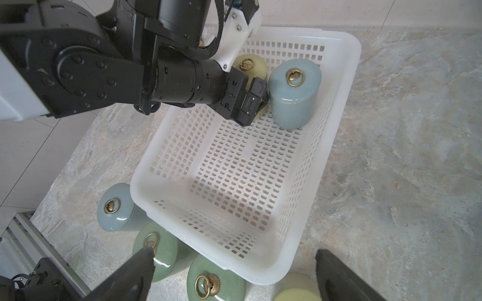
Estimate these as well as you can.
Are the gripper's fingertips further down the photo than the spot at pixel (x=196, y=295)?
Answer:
No
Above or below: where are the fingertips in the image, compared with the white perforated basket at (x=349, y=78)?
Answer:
Below
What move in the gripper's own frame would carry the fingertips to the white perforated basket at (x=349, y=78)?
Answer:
Right: 15.6 cm, then up: 7.6 cm, then forward: 19.1 cm
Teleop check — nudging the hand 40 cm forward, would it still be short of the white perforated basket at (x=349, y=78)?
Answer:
No
